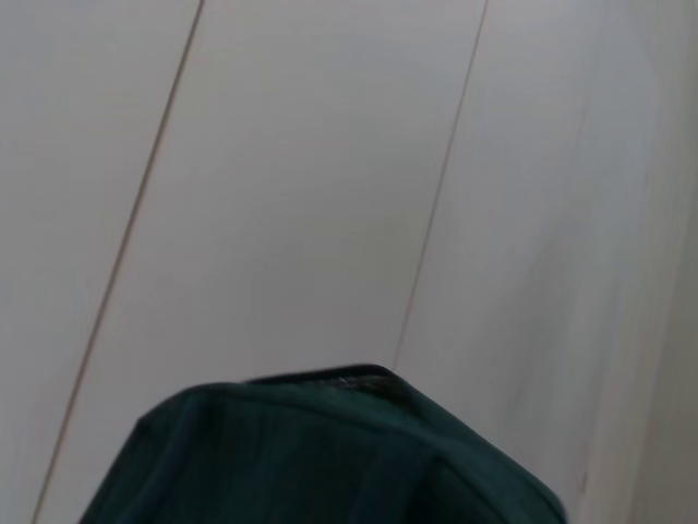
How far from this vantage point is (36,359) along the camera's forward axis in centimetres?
45.0

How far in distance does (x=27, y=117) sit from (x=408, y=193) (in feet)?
1.414

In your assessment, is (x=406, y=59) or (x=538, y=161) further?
(x=538, y=161)

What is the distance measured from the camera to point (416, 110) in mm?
752

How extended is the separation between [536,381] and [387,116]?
57.5 cm

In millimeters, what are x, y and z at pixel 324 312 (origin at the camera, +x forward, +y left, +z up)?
(671, 18, -48)

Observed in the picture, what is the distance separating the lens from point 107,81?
1.524 ft

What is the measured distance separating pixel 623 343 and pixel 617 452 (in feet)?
0.836

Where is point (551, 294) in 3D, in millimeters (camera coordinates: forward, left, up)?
(1092, -343, -47)

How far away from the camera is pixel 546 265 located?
1.068 metres

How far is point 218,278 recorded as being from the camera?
1.839ft

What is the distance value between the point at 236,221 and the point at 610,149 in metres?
0.895

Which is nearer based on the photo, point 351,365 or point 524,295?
point 351,365

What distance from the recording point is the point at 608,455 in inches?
56.06

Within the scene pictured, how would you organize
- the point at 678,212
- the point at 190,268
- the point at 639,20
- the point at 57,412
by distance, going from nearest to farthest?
the point at 57,412
the point at 190,268
the point at 639,20
the point at 678,212

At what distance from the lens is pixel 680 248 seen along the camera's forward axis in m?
1.688

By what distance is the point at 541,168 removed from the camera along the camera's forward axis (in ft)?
3.324

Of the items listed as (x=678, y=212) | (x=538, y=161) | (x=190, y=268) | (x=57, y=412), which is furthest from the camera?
(x=678, y=212)

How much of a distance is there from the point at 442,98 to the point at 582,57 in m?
0.426

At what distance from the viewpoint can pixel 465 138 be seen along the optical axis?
0.838 meters

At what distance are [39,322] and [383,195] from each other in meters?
0.387

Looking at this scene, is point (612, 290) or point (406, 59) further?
point (612, 290)

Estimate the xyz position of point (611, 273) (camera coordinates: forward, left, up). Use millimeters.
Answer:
(1306, -525, -16)
